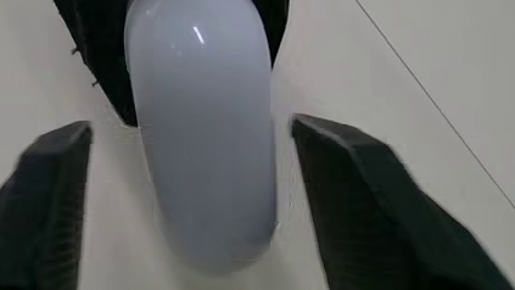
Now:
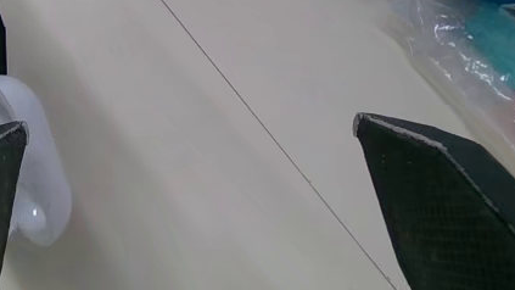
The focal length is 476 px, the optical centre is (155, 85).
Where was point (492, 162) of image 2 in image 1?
on the gripper
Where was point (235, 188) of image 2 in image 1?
hidden
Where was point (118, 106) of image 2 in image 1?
hidden
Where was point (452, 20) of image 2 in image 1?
out of view
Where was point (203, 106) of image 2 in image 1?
[373, 80]
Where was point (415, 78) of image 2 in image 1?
out of view
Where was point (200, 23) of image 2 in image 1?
out of view
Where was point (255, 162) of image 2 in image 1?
[441, 162]
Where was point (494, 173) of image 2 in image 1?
on the gripper
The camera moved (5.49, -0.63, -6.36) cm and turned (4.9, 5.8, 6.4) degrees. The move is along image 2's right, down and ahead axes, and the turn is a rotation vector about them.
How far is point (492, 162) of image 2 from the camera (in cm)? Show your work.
Same point in image 1: it moves with the camera, so can't triangulate
Depth by eye ≈ 7.0 cm
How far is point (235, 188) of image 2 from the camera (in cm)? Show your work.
Same point in image 1: hidden, so can't triangulate
Depth by eye ≈ 28.2 cm
